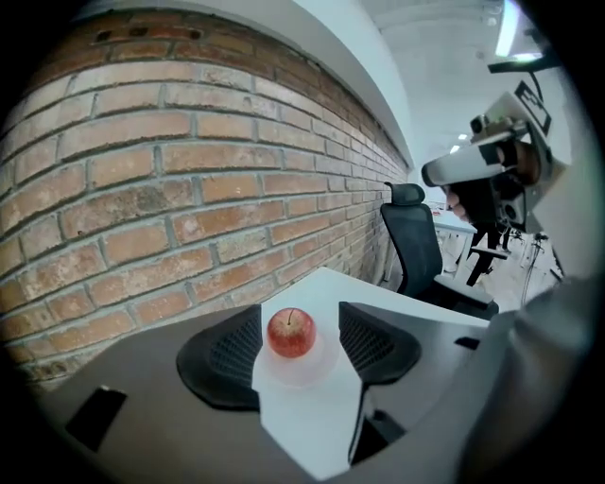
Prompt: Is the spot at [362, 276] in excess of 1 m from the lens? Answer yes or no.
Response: no

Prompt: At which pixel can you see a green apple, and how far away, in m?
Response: I don't see the green apple anywhere in the frame.

